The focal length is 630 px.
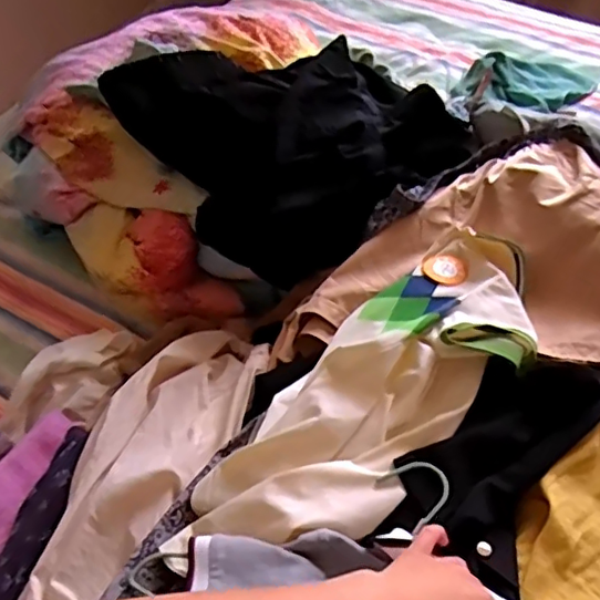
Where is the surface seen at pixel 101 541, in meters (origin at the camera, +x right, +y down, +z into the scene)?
(-0.198, 0.241, 0.634)

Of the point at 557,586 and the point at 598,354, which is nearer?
the point at 557,586

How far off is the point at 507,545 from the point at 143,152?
68.6cm

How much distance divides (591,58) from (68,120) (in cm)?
107.5

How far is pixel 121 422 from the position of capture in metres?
0.721

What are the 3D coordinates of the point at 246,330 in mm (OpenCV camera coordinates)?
(-75, 43, 888)

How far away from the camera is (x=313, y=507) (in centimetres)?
58.0

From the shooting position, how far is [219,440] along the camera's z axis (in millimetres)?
705

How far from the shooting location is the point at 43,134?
1.058 m

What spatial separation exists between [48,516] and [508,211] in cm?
64.7

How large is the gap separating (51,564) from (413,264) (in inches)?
20.41

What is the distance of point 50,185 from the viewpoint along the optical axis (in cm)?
98.0

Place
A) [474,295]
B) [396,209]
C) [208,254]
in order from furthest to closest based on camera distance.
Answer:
1. [208,254]
2. [396,209]
3. [474,295]

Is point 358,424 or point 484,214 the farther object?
point 484,214

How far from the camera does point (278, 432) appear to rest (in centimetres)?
63.9

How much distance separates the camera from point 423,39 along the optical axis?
1.404 meters

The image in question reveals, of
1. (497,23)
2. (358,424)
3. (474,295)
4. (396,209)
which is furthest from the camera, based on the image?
(497,23)

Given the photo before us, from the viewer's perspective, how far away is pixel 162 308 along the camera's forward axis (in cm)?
94.4

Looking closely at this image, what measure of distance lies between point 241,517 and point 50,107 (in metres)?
0.767

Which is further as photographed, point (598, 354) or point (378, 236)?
point (378, 236)

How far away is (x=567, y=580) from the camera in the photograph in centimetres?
54.4

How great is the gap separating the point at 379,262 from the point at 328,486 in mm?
310

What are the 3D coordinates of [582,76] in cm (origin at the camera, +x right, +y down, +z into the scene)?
(58.4, -46.1, 131.2)
